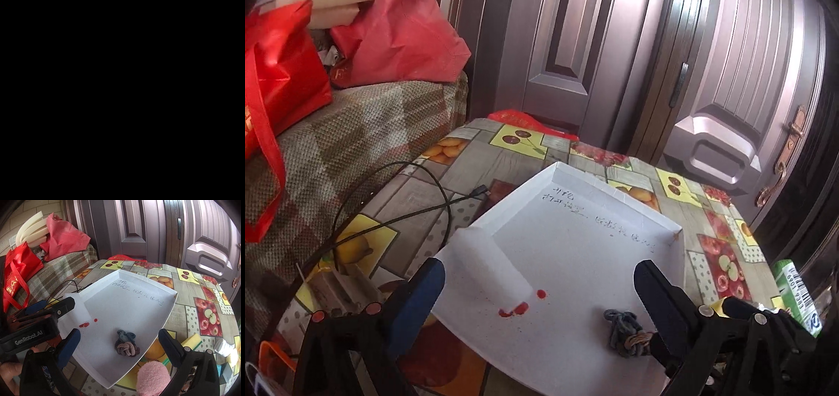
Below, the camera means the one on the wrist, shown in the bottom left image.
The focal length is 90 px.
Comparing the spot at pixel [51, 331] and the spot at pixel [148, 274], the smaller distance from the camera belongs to the spot at pixel [51, 331].
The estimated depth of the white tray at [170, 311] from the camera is 0.206 m.
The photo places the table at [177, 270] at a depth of 0.407 m.
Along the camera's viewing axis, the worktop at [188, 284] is 0.329 m out.
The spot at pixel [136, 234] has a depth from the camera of 0.586 m.
